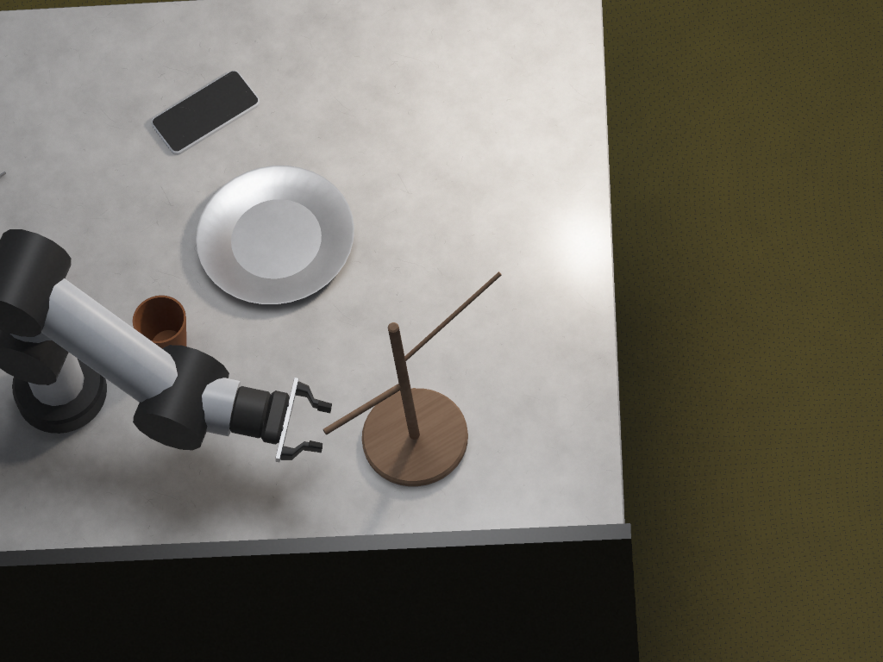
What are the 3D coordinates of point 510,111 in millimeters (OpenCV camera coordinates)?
(96, -306, 4530)

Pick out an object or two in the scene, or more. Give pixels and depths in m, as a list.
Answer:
- plate [275, 234]: 4.463 m
- phone [205, 112]: 4.559 m

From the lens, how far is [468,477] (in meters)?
4.276

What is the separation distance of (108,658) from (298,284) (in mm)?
583

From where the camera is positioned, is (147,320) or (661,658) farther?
(661,658)

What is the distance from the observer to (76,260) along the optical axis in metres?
4.474

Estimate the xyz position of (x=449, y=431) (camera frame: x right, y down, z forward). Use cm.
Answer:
(1.1, 13.3, 429.4)

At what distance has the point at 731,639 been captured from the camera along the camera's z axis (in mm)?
5100

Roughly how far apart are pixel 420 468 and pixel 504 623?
10.62 inches

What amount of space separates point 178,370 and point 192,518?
0.237 meters

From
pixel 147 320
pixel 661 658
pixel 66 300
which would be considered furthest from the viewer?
pixel 661 658

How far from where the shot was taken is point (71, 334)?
161.16 inches

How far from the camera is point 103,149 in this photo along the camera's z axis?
14.938 ft

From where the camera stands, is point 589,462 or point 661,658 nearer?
point 589,462

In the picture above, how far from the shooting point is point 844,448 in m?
5.236

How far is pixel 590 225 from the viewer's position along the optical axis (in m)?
4.436

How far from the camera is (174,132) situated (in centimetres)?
454.7

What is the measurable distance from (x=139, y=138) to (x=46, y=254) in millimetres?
523
